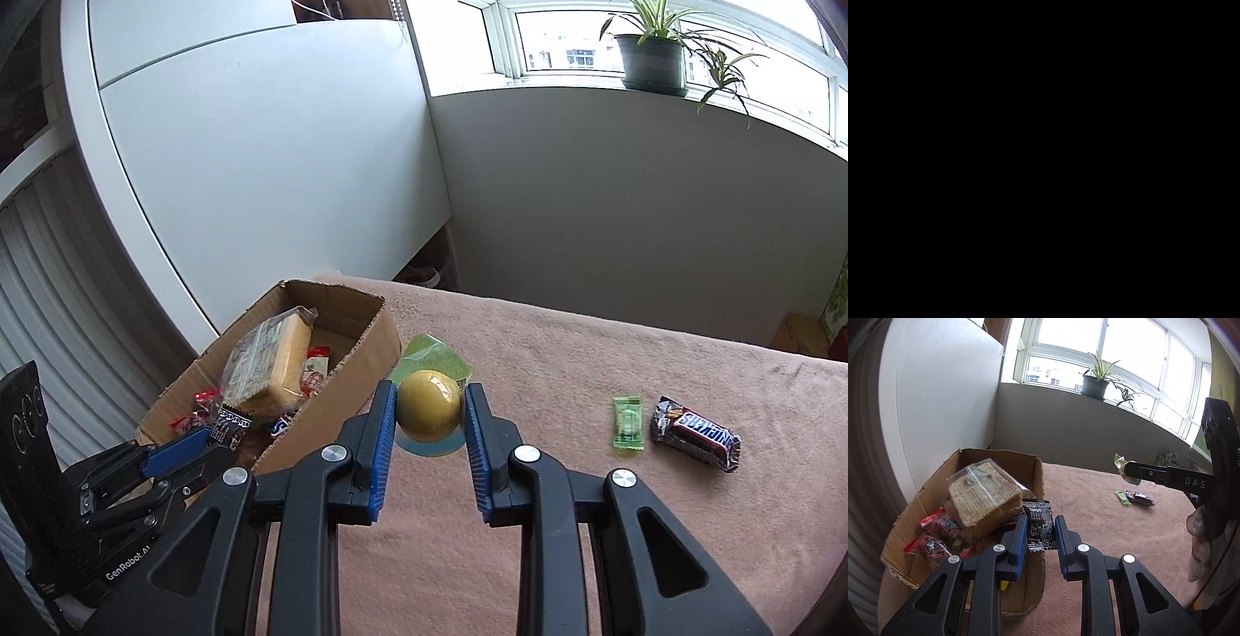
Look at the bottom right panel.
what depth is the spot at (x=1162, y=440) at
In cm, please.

78.2 cm

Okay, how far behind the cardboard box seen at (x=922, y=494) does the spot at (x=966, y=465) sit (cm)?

12.7 cm

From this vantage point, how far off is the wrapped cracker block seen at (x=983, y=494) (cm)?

17.4 cm

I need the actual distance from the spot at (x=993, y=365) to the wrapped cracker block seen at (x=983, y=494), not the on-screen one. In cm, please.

61.0 cm

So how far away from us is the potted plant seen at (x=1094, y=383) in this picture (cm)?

62.8 cm

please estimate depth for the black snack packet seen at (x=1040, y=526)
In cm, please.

11.7 cm

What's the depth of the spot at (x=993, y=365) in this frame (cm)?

48.1 cm

